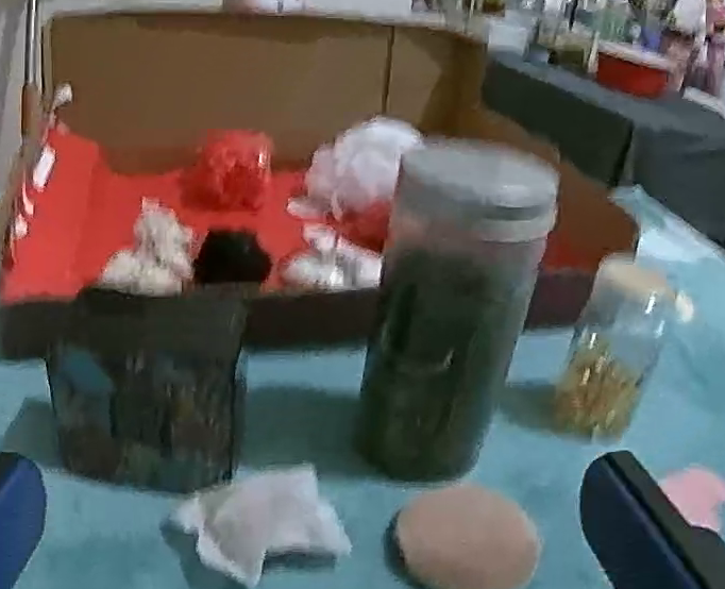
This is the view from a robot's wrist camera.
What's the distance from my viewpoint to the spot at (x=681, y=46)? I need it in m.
Approximately 1.205 m.

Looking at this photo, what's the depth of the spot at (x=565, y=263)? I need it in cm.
Depth: 42.1 cm.

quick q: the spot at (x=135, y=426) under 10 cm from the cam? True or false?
false

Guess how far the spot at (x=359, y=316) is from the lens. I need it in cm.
32.2 cm, roughly.

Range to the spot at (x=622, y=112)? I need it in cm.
Approximately 90.8 cm.

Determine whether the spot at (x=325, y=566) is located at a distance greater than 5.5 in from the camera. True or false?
true

